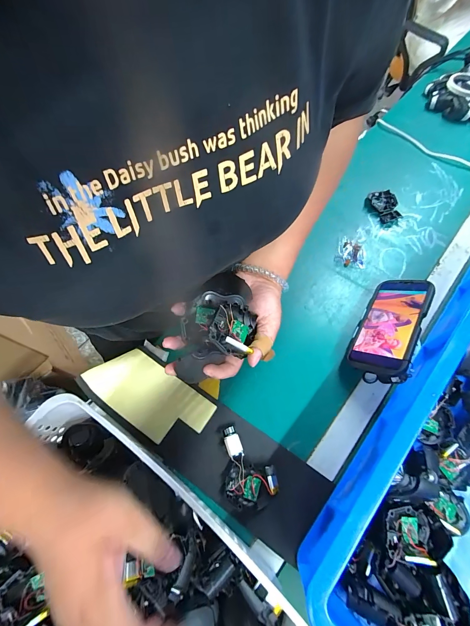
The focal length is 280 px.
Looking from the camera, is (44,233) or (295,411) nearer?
(44,233)

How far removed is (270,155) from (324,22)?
0.242ft

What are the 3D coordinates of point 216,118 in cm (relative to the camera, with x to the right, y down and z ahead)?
(-1.0, -10.6, 15.1)

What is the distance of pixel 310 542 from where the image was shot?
34.4 centimetres

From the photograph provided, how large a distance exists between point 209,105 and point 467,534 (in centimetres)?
52.0

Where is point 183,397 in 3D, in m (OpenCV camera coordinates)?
(-0.079, 0.130, 0.429)

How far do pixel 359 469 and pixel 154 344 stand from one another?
353 millimetres

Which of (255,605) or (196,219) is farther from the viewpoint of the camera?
(255,605)

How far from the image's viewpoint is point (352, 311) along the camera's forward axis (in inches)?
18.87

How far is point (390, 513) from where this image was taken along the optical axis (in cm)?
31.0

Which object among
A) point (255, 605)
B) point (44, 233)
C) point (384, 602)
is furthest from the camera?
point (384, 602)

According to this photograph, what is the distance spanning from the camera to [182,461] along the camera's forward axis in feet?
1.288

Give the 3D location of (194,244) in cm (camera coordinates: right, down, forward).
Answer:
(-3.0, -5.0, 20.3)

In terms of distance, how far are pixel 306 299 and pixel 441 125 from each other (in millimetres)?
638

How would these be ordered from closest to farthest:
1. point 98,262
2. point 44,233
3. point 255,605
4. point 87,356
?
1. point 44,233
2. point 98,262
3. point 255,605
4. point 87,356

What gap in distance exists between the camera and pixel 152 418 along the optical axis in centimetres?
41.4

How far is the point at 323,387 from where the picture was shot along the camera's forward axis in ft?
1.422

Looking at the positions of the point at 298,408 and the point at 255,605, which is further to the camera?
the point at 298,408

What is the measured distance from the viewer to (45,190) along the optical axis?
5.47 inches

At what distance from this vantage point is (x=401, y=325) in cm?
41.3

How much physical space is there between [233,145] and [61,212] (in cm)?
10.2

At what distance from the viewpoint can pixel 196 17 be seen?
0.413 ft

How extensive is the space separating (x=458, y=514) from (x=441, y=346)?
21.6cm
